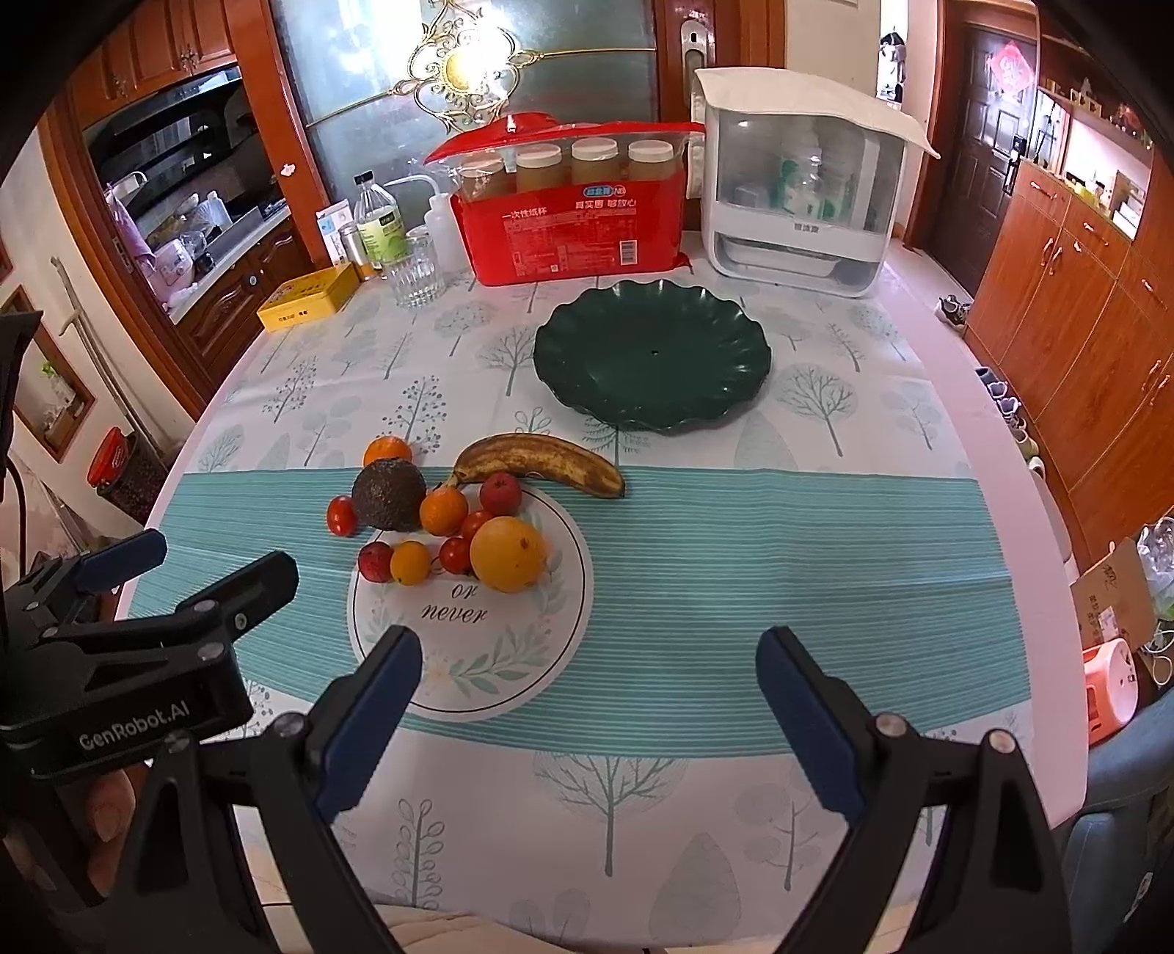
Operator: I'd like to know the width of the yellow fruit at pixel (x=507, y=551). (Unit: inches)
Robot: 2.0 inches
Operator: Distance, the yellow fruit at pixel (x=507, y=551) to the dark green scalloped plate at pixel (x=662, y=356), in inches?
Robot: 10.7 inches
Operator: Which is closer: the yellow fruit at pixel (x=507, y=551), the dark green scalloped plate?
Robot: The yellow fruit
